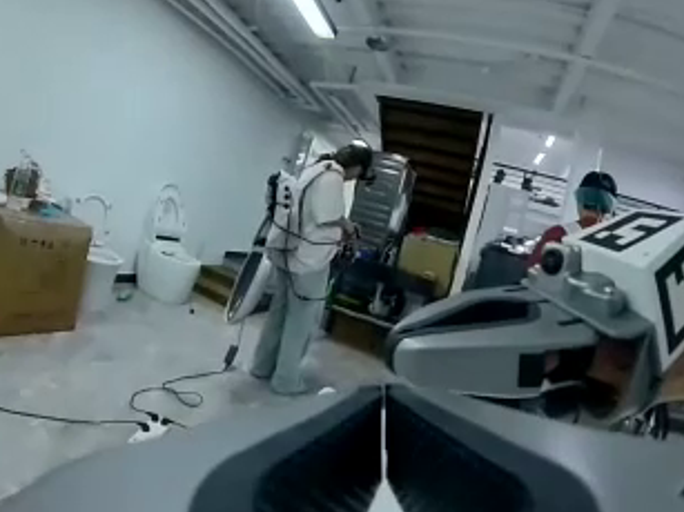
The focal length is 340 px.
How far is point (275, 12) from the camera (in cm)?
280.8
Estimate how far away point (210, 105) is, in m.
3.016
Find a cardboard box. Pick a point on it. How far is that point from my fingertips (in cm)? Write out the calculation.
Where the fingertips would meet: at (400, 381), depth ≈ 11.0 cm
Cardboard box: at (428, 257), depth ≈ 313.4 cm
Ahead = object depth - fingertip depth = 313.4 - 11.0 = 302.4 cm
Right of the fingertips ≈ 47.4 cm
Down from the fingertips ≈ 23.3 cm
Total distance = sqrt(ahead^2 + right^2 + down^2) = sqrt(302.4^2 + 47.4^2 + 23.3^2) = 307.0 cm
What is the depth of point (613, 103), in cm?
268.8
